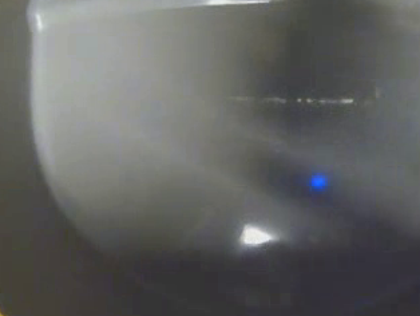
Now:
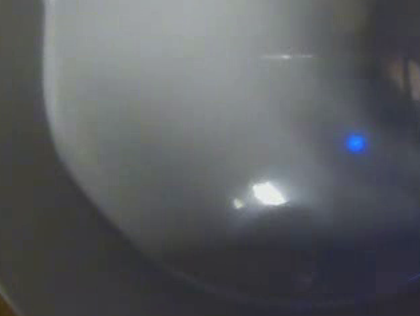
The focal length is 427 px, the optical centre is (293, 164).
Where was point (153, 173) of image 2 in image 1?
[151, 228]
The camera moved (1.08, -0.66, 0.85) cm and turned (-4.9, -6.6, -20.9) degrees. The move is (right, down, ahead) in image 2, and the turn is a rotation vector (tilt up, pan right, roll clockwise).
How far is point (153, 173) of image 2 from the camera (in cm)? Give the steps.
Match in image 1: (151, 228)
Lens distortion: too large to triangulate
Depth by eye ~ 13.8 cm
